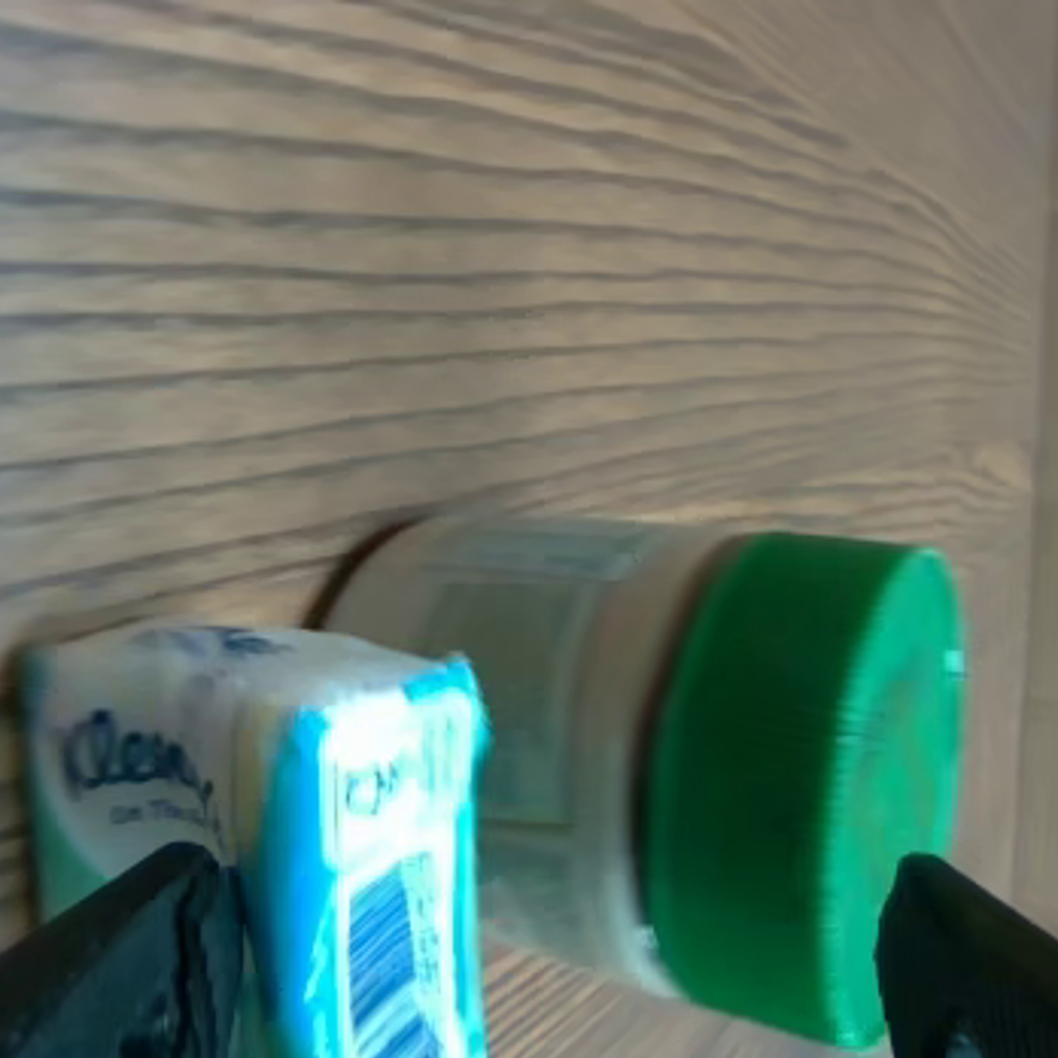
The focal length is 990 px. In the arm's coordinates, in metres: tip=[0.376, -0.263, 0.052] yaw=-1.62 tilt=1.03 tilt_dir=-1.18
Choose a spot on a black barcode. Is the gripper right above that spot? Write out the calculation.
Black barcode: pixel (399, 1050)
Where the gripper would land: (431, 867)
Offset right in the picture ≈ -0.006 m
Offset up in the picture ≈ -0.017 m
Picture right, in the arm's axes = (cos(yaw), sin(yaw)) = (cos(-1.62), sin(-1.62)) = (-0.049, -0.999)
Picture up, in the arm's axes = (-sin(yaw), cos(yaw)) = (0.999, -0.049)
Move = offset right * picture right + offset up * picture up = -0.006 * (-0.049, -0.999) + (-0.017) * (0.999, -0.049) = (-0.017, 0.007) m
Goal = tip + move = (0.376, -0.263) + (-0.017, 0.007) = (0.359, -0.256) m
Length of the move = sqrt((-0.017)^2 + 0.007^2) = 0.018 m
Lined up (within 0.02 m)? 0.018 < 0.02, so yes
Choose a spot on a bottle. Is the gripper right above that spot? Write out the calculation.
Bottle: pixel (722, 667)
Where the gripper would land: (431, 867)
Offset right in the picture ≈ 0.030 m
Offset up in the picture ≈ 0.019 m
Picture right, in the arm's axes = (cos(yaw), sin(yaw)) = (cos(-1.62), sin(-1.62)) = (-0.049, -0.999)
Picture up, in the arm's axes = (-sin(yaw), cos(yaw)) = (0.999, -0.049)
Move = offset right * picture right + offset up * picture up = 0.030 * (-0.049, -0.999) + 0.019 * (0.999, -0.049) = (0.018, -0.031) m
Goal = tip + move = (0.376, -0.263) + (0.018, -0.031) = (0.394, -0.294) m
Length of the move = sqrt(0.018^2 + (-0.031)^2) = 0.036 m
Lined up (within 0.02 m)? 0.036 >= 0.02, so no
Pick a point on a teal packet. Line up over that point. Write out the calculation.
Teal packet: pixel (278, 746)
Where the gripper would land: (431, 867)
Offset right in the picture ≈ -0.016 m
Offset up in the picture ≈ 0.015 m
Picture right, in the arm's axes = (cos(yaw), sin(yaw)) = (cos(-1.62), sin(-1.62)) = (-0.049, -0.999)
Picture up, in the arm's axes = (-sin(yaw), cos(yaw)) = (0.999, -0.049)
Move = offset right * picture right + offset up * picture up = -0.016 * (-0.049, -0.999) + 0.015 * (0.999, -0.049) = (0.016, 0.015) m
Goal = tip + move = (0.376, -0.263) + (0.016, 0.015) = (0.392, -0.248) m
Length of the move = sqrt(0.016^2 + 0.015^2) = 0.022 m
Lined up to begin with (within 0.02 m)? 0.022 >= 0.02, so no
